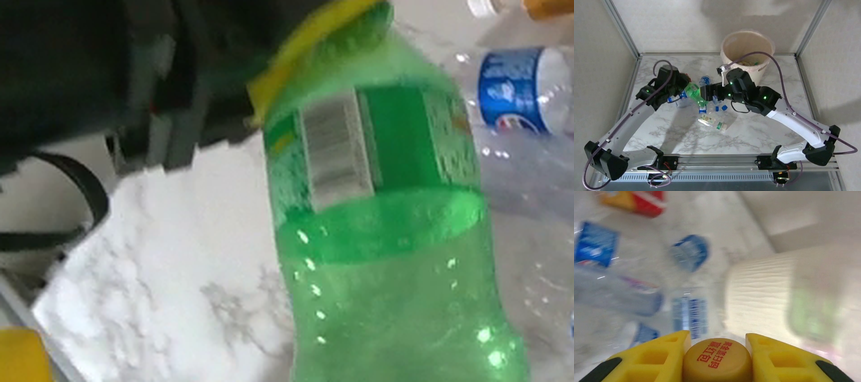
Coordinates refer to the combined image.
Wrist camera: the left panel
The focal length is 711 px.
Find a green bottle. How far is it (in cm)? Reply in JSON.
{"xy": [391, 291], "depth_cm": 17.0}
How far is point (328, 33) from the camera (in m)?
0.204
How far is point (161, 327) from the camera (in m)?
0.551
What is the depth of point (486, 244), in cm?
18.9
